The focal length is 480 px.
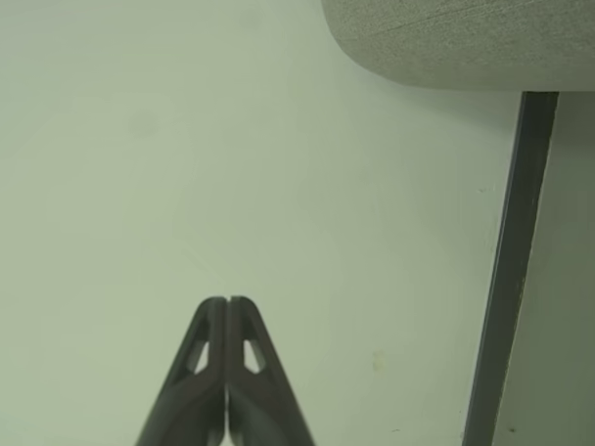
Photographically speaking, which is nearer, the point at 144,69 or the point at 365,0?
the point at 365,0

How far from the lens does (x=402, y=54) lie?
35.8 centimetres

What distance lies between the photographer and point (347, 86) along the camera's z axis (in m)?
0.582

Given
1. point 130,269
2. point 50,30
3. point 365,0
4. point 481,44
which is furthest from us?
point 130,269

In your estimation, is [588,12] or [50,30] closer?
[588,12]

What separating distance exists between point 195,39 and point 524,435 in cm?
67.5

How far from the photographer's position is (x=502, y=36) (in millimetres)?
263

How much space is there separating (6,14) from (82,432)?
506 mm

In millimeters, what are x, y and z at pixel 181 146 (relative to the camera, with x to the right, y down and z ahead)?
(-132, -86, 549)

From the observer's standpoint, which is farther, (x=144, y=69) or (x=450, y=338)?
(x=450, y=338)

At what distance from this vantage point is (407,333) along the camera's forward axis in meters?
0.684

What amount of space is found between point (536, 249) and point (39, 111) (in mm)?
632

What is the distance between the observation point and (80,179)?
0.527 m

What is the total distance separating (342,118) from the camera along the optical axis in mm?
589

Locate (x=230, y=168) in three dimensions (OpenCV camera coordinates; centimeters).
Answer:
(-8.0, -6.3, 56.9)

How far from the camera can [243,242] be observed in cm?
59.3

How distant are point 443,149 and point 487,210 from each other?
10.9 cm

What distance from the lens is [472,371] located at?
727mm

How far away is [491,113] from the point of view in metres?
0.636

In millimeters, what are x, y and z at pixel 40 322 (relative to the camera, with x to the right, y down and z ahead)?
(-317, 119, 548)

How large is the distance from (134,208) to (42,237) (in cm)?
11.1

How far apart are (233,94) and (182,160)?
0.302 feet

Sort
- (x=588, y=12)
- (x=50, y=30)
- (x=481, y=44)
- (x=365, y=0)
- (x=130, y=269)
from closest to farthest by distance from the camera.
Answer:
1. (x=588, y=12)
2. (x=481, y=44)
3. (x=365, y=0)
4. (x=50, y=30)
5. (x=130, y=269)
